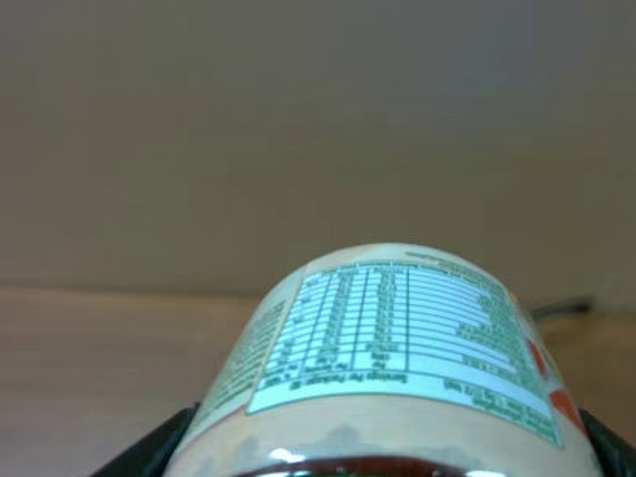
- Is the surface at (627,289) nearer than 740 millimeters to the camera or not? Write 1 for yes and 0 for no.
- 1
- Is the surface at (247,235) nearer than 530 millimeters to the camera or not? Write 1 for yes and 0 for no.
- 1
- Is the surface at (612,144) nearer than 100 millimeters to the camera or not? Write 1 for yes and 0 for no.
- 0
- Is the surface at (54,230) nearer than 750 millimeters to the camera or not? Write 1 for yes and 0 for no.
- 1
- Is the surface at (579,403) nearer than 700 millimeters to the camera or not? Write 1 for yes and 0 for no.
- 1
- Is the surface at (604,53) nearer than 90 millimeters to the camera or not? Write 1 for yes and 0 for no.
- 0
